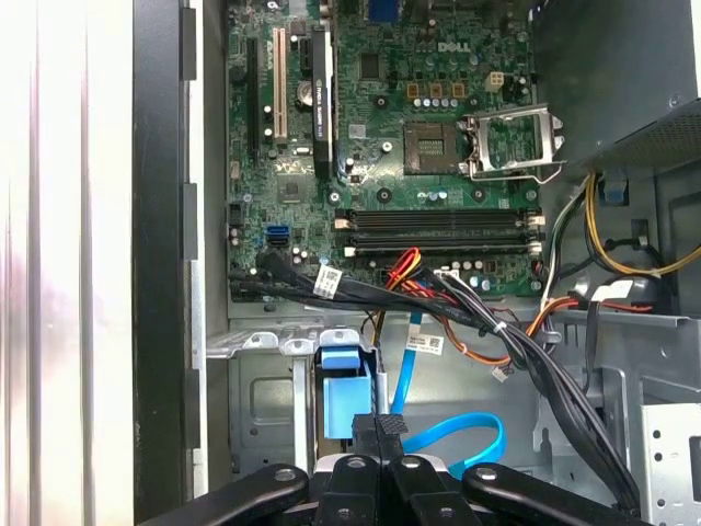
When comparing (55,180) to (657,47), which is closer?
(657,47)

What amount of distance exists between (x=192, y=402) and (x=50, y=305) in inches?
9.32

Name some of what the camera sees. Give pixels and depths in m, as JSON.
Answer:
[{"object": "green motherboard", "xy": [362, 132], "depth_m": 0.343}, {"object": "disk", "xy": [345, 396], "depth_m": 0.191}]

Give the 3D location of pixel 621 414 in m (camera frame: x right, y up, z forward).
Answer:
(0.164, -0.088, 0.258)

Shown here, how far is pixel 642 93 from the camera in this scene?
0.804 ft

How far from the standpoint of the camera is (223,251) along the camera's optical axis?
0.319 metres

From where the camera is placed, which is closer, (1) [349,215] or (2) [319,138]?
(2) [319,138]

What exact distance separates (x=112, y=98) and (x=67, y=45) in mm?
56

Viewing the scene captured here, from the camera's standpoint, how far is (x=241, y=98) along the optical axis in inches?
13.29

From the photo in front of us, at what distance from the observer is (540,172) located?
331mm

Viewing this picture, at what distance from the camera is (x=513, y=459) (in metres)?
0.350

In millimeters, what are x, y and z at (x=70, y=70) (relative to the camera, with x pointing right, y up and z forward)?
(-225, 160, 349)

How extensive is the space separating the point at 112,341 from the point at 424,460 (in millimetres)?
303

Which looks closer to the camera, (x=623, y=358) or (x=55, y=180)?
(x=623, y=358)

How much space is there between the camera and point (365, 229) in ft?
1.077

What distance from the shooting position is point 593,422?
24.1 cm

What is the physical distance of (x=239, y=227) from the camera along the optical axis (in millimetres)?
328

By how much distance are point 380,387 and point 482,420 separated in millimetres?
67
